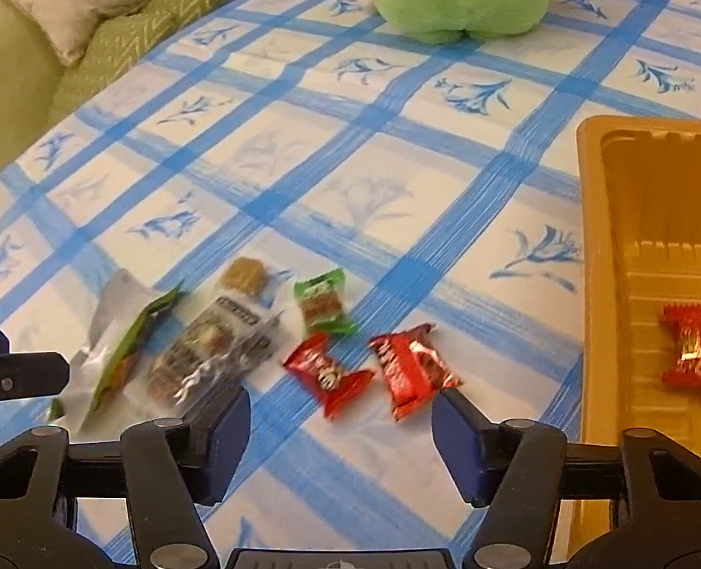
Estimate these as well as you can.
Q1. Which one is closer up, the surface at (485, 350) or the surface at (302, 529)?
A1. The surface at (302, 529).

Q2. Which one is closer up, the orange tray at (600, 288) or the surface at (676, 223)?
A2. The orange tray at (600, 288).

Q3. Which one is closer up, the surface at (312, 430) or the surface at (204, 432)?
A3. The surface at (204, 432).

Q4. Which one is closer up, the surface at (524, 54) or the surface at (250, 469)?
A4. The surface at (250, 469).

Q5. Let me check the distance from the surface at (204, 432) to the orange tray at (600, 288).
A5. 6.1 inches.

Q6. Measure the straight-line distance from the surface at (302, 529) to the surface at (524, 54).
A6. 15.8 inches.

